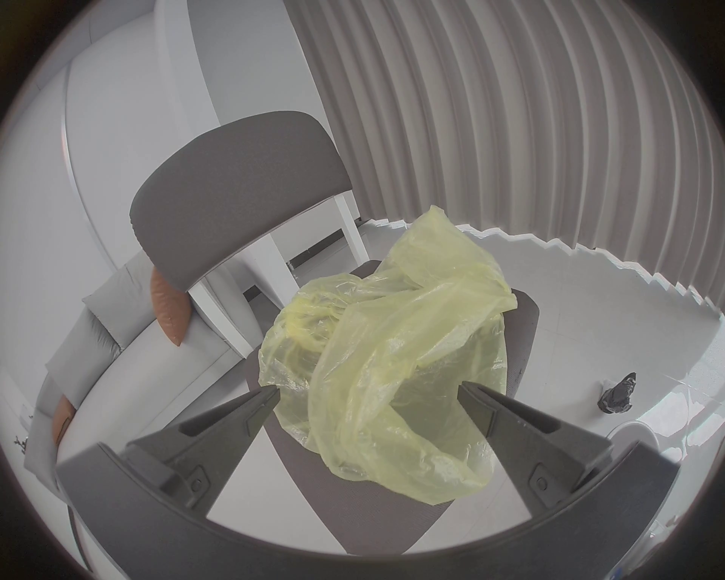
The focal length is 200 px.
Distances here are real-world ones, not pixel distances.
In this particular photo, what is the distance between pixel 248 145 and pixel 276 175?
0.241 ft

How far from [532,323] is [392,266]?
0.699 feet

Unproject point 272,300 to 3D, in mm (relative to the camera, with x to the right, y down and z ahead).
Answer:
(-537, 56, 1129)

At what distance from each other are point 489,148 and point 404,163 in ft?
2.072

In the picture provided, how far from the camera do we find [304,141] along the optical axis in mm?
304

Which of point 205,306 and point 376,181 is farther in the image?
point 376,181

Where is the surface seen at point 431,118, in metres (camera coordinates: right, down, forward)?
(0.447, -1.104, 0.953)

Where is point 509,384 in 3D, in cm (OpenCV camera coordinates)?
(16.3, 10.2, 17.0)

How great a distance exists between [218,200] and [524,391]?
894 mm

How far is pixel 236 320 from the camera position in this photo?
717 mm

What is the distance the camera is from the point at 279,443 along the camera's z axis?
0.193 meters

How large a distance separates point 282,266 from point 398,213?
4.009ft

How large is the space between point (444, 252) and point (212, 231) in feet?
1.084

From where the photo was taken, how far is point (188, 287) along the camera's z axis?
25.1 centimetres

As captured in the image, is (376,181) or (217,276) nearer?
(217,276)

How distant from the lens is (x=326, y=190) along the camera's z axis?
1.163ft

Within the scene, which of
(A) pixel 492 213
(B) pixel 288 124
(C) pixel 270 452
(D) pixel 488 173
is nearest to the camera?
(B) pixel 288 124

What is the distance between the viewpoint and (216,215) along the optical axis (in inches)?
9.74

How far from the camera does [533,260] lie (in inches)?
34.46

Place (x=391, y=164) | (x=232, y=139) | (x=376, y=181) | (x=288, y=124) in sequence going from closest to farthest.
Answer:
(x=232, y=139)
(x=288, y=124)
(x=391, y=164)
(x=376, y=181)

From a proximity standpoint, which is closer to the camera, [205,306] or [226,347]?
[205,306]

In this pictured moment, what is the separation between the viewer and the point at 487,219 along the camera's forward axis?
1.153m

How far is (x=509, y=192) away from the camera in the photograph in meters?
0.922
